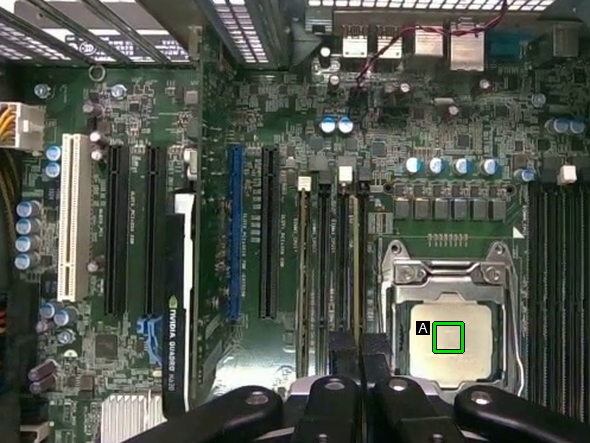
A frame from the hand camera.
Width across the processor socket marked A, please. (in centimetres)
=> 4.3 cm
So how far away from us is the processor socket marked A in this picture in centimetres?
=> 24.5 cm
